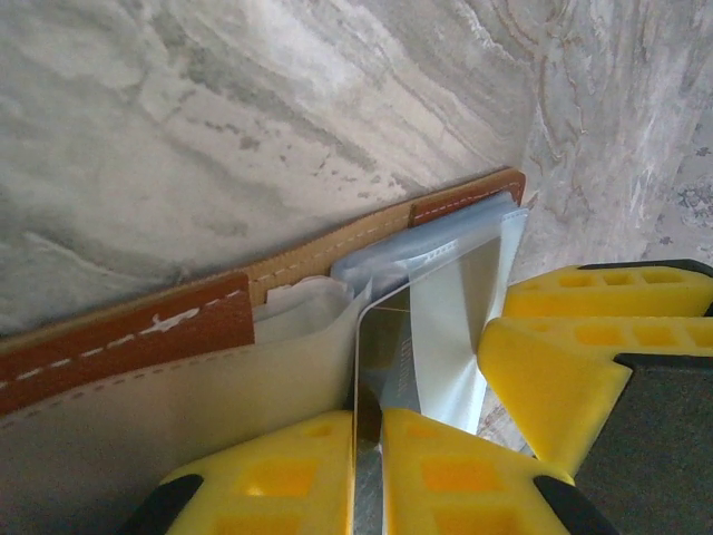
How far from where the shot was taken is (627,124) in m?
0.229

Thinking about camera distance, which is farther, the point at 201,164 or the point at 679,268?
the point at 679,268

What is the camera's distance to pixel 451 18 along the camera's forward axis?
0.085 metres

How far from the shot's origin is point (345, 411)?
0.086 m

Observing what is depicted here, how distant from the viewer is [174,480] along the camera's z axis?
6.2 cm

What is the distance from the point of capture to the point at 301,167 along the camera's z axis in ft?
0.227

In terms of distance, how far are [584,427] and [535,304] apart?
4.4 cm

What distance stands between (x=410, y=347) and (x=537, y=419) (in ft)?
0.130

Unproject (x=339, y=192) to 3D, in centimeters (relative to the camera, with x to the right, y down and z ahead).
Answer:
(-0.4, -1.3, 7.8)

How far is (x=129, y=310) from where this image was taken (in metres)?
0.053

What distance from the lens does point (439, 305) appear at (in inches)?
3.98

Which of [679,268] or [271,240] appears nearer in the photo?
[271,240]

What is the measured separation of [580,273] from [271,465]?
11.5cm

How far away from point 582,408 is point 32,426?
9.9 cm

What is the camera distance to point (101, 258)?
0.166 feet

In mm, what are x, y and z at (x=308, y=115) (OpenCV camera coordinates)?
(-8, -23, 66)

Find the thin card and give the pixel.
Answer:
(423, 334)

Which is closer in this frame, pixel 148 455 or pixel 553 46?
pixel 148 455
